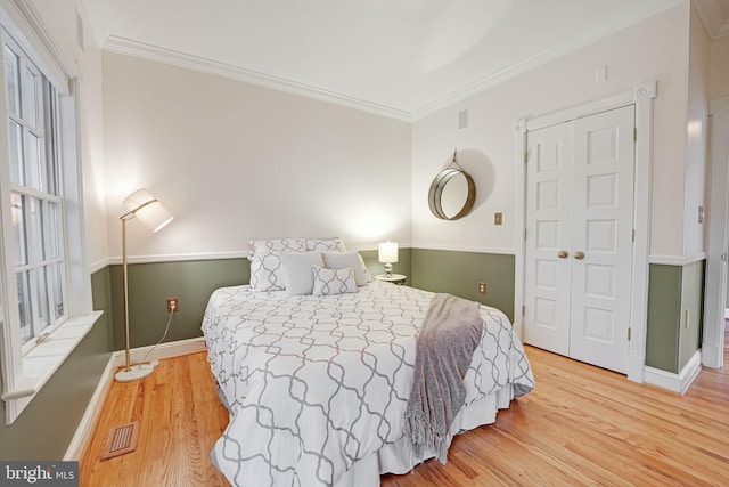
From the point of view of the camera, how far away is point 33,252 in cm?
152

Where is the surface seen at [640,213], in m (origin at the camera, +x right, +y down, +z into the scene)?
(2.00, -0.21, 2.29)

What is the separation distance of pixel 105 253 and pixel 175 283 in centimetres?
57

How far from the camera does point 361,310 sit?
208cm

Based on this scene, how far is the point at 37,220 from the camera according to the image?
1.59m

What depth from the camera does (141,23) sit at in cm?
237

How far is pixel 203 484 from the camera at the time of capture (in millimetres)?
1423

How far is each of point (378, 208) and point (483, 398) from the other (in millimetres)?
2645

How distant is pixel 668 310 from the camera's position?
2.22 metres

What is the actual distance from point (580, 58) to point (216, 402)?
3.81 metres

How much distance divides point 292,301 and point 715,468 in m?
2.45

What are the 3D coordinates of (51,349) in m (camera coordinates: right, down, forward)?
(-1.41, 0.48, 1.43)

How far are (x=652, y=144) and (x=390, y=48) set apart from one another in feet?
6.93

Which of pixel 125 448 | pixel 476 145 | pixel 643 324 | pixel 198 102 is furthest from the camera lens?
pixel 476 145

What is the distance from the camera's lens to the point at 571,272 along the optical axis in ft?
8.92

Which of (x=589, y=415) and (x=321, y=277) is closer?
(x=589, y=415)

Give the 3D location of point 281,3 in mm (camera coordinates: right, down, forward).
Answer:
(-565, -1636, 2164)

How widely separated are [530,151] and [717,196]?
55.1 inches

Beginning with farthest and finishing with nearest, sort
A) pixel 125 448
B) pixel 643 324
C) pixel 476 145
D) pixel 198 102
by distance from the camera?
pixel 476 145 > pixel 198 102 > pixel 643 324 > pixel 125 448

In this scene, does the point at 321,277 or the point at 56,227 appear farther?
the point at 321,277

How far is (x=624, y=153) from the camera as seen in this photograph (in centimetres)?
237

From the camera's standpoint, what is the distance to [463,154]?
11.8 feet
